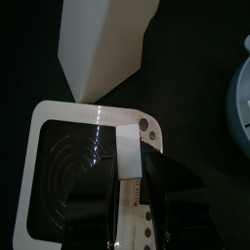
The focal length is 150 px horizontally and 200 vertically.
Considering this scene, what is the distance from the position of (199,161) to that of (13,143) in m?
0.273

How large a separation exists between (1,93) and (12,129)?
0.048 m

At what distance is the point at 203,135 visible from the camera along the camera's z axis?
227 mm

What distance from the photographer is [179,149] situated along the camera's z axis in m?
0.225

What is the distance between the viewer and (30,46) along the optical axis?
242 mm

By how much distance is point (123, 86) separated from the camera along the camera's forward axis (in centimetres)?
23.9

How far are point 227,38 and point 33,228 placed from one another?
14.13 inches

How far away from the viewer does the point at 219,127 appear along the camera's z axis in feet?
0.750

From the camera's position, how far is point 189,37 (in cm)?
25.1

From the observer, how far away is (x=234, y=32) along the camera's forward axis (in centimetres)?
25.1

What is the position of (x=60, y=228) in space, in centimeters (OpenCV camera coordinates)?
(-8.6, 10.0, 19.8)

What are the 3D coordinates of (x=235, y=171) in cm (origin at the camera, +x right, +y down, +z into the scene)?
(16.0, 4.9, 21.9)

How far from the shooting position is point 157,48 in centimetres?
24.9

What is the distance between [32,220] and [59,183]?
48 mm
